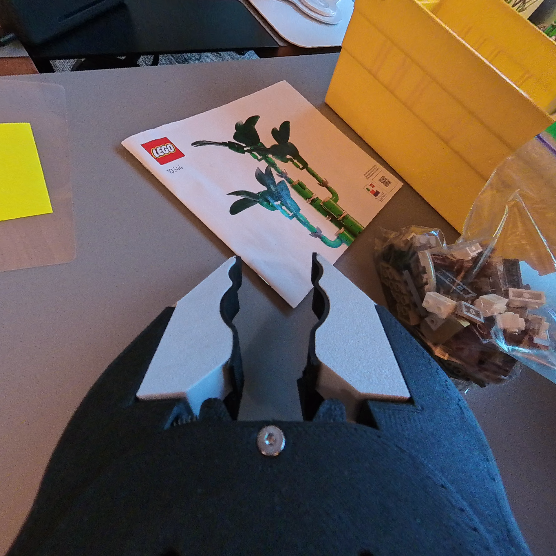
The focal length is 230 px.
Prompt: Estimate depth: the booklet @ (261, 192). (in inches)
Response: 7.7

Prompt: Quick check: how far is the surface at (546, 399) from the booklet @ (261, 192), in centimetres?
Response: 29.6

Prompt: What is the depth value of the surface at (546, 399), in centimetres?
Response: 19.7

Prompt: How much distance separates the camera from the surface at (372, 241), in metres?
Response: 0.210

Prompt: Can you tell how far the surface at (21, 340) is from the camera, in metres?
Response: 0.118

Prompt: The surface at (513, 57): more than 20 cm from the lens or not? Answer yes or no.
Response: Yes.

